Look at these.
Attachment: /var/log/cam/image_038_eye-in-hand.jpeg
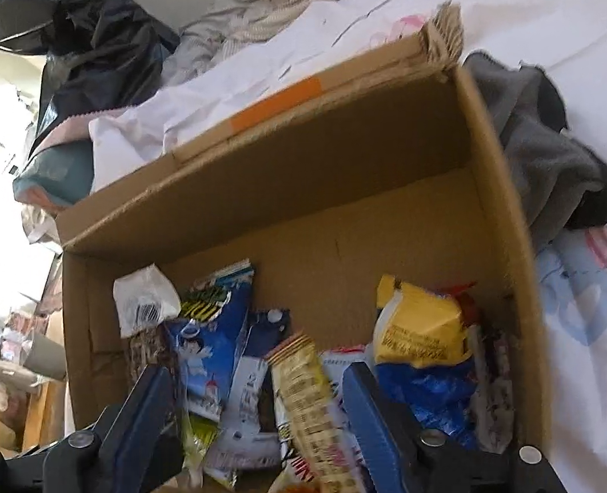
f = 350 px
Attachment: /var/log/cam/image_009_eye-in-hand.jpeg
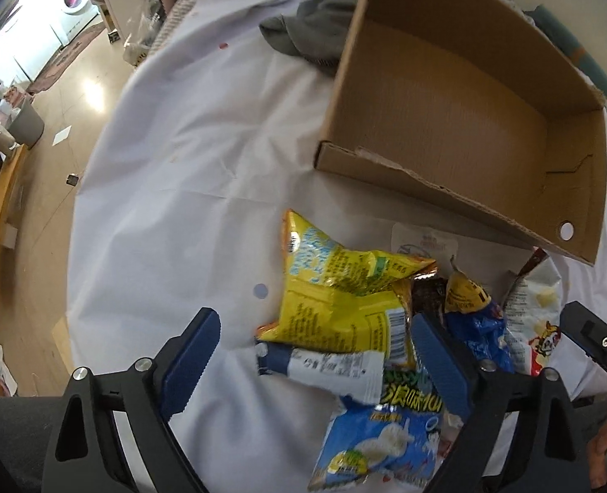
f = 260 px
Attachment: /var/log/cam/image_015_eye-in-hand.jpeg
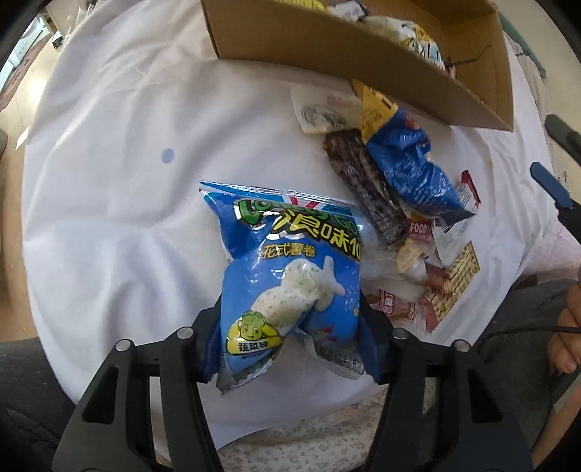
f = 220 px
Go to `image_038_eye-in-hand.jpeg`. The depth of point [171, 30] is 1.091 m.
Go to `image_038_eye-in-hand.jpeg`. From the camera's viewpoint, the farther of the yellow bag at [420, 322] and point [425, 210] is point [425, 210].
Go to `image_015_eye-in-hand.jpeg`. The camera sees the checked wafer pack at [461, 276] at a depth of 0.159 m.
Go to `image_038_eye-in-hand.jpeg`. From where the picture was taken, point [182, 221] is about 0.215 m away.
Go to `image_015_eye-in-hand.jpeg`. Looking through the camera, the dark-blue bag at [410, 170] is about 0.117 m away.
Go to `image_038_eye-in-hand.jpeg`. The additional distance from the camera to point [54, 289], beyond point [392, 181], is 1.838 m.
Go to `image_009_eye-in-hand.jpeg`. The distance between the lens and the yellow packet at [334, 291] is 0.124 m.
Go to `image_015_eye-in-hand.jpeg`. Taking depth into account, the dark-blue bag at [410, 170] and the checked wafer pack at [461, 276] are 0.122 m apart.
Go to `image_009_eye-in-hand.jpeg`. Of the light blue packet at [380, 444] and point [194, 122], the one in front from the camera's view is the light blue packet at [380, 444].
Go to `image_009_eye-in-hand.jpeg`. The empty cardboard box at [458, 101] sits 0.184 m from the camera.
